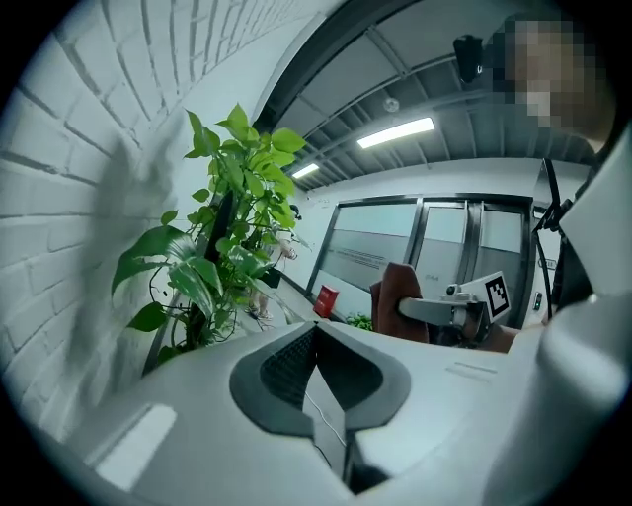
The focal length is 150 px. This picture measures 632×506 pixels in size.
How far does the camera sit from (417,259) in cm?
196.9

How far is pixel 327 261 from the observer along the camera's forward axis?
3.427m

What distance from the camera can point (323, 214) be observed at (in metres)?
3.938

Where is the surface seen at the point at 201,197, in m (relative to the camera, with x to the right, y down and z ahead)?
(-0.528, -0.246, 0.569)

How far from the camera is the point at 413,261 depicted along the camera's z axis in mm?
2004

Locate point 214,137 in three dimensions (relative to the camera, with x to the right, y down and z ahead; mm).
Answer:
(-343, -381, 374)

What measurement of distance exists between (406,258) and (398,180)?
5.102 feet

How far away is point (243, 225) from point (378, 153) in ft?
9.627

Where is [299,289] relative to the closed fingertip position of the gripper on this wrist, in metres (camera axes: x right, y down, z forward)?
(-0.439, 0.955, 3.678)

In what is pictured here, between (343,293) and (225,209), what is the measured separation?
2.684 m

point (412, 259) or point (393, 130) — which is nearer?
point (393, 130)

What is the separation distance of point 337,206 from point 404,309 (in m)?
3.644

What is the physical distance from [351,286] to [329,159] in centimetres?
273.4

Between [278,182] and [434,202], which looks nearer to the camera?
[278,182]

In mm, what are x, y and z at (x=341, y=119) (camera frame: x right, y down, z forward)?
(399, -2112, 1924)

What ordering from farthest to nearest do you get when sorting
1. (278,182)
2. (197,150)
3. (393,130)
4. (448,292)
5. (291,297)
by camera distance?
(291,297)
(393,130)
(278,182)
(197,150)
(448,292)

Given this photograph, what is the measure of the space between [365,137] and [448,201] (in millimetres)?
1582

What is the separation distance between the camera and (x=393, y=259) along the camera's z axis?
2282 millimetres

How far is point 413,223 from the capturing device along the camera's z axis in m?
2.092

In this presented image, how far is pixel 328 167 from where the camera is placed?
3.375m

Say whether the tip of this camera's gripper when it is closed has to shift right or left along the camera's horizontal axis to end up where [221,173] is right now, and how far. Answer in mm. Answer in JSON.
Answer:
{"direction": "left", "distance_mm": 301}

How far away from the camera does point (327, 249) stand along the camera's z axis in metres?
3.536

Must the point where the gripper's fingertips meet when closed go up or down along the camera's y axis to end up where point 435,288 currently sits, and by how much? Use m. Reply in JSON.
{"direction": "down", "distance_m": 0.460}

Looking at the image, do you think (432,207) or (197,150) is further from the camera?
(432,207)

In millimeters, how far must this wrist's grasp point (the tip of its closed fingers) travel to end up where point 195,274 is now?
298

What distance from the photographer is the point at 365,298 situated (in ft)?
8.082

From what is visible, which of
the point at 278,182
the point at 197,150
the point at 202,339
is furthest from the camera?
the point at 278,182
